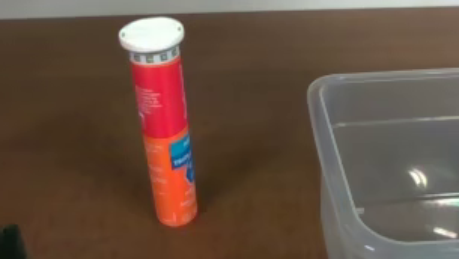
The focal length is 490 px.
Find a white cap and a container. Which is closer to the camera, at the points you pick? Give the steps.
White cap: pixel (149, 35), depth ~ 26.3 cm
Container: pixel (437, 136), depth ~ 31.6 cm
Compare the depths: 26.3 < 31.6
Closer to the camera: white cap
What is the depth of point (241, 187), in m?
0.356
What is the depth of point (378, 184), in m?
0.334
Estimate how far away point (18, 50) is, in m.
0.543
